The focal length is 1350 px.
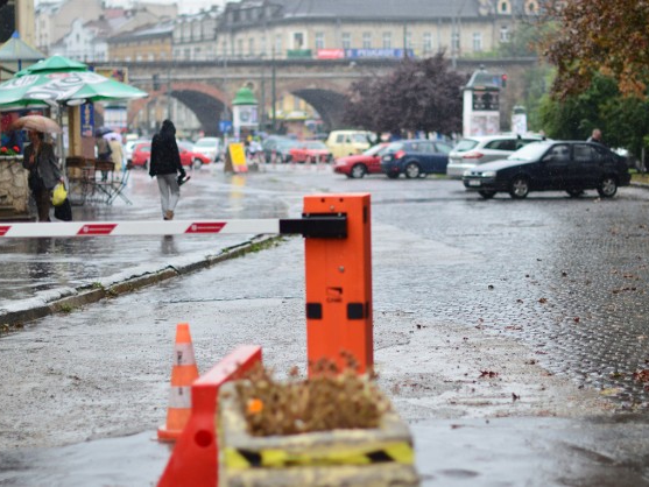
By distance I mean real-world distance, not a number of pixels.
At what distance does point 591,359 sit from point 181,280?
6921 millimetres

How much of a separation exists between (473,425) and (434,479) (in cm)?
130

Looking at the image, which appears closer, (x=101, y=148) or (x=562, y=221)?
(x=562, y=221)

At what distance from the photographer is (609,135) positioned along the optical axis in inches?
1764

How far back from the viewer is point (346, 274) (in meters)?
6.97

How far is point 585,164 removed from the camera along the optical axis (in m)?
33.2

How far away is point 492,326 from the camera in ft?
36.5

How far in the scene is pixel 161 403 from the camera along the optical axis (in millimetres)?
7973

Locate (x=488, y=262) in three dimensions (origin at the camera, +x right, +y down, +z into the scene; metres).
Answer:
(2.05, 0.24, 16.84)

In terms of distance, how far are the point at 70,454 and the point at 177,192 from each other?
1604cm

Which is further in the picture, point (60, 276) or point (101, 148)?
point (101, 148)

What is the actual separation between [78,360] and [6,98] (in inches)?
743

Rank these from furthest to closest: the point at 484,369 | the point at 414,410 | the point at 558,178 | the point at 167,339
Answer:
the point at 558,178 > the point at 167,339 > the point at 484,369 > the point at 414,410

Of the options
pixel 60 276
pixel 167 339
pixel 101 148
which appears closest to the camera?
pixel 167 339

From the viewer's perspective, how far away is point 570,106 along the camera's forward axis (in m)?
47.0

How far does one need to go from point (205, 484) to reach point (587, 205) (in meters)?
25.1

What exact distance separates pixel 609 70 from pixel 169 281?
17922mm

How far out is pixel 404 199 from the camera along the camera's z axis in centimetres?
3331

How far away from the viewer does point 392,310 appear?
12289 millimetres

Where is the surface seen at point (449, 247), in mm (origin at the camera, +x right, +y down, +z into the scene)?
(1774, 58, 19218)

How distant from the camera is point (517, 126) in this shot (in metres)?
64.5

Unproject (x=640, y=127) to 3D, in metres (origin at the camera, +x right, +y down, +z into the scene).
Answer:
(10.22, -3.75, 43.71)

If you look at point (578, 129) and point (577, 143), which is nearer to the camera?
point (577, 143)
